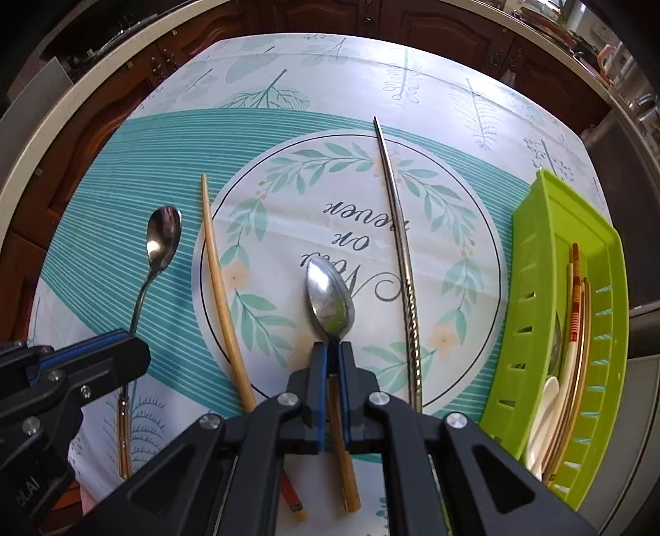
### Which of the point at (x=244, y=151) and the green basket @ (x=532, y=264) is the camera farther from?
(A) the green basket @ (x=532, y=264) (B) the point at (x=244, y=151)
(B) the point at (x=244, y=151)

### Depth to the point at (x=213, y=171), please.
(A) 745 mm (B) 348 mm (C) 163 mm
(C) 163 mm

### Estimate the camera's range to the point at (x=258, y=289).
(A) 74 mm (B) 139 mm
(B) 139 mm

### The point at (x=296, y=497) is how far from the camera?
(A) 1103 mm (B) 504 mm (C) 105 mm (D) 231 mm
(C) 105 mm

